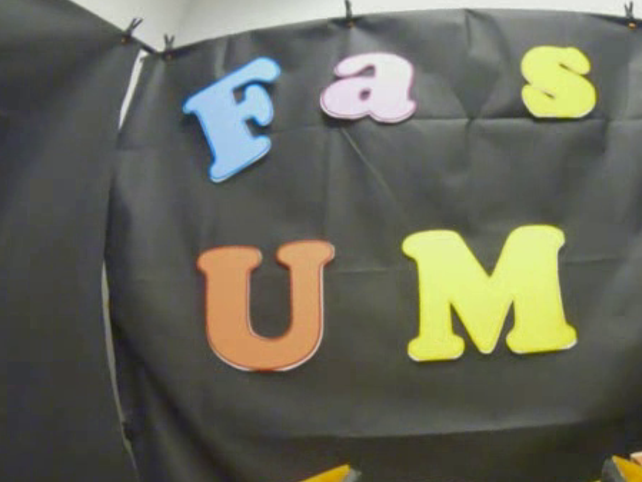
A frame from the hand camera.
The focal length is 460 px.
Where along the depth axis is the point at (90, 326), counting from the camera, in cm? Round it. 106 centimetres.
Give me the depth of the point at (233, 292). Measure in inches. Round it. 42 inches.
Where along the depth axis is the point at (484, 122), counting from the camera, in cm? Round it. 104 centimetres.
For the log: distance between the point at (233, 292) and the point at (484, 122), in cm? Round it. 75 centimetres.
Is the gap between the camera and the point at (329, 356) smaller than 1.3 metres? Yes.
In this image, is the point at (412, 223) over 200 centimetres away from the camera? No.
